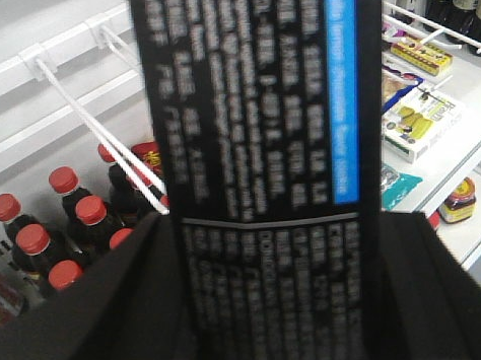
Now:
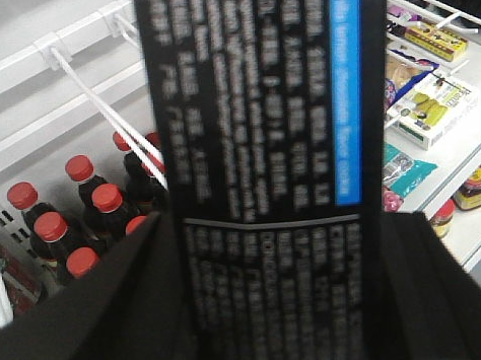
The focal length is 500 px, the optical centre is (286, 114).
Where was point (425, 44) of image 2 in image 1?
[411, 58]
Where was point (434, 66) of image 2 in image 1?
[419, 80]
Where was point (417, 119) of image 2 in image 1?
[403, 132]
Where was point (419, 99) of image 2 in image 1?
[404, 113]
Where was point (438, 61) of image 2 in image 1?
[423, 75]
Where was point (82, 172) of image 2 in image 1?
[66, 184]
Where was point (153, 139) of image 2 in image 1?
[138, 151]
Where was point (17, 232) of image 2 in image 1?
out of view
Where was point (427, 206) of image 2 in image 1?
hidden
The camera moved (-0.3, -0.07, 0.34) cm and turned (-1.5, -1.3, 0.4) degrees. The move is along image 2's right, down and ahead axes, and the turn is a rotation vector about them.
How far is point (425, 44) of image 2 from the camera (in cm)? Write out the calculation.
In image 1: (411, 58)
Lens distortion: small
Without the rotation = (411, 58) rotated by (1.5, 1.3, -0.4) degrees = (423, 43)
Shift in x = 423 - 425 = -2 px, too small to triangulate
Depth by eye ≈ 104.2 cm
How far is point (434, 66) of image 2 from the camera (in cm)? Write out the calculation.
In image 1: (419, 80)
Lens distortion: small
Without the rotation = (419, 80) rotated by (1.5, 1.3, -0.4) degrees = (431, 66)
Shift in x = 431 - 434 = -3 px, too small to triangulate
Depth by eye ≈ 94.8 cm
